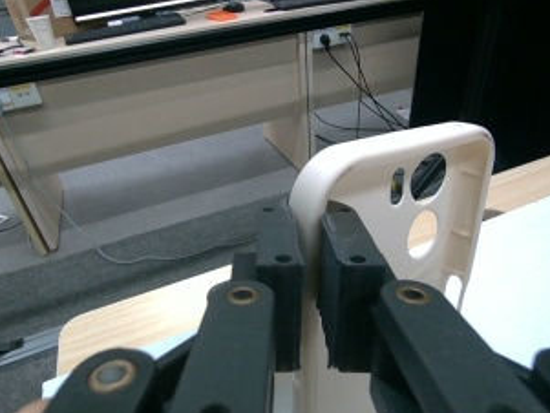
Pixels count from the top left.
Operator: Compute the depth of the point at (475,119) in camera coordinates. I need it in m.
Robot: 1.409 meters
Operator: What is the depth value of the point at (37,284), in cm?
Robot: 149.4 centimeters
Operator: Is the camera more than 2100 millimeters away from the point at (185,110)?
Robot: no
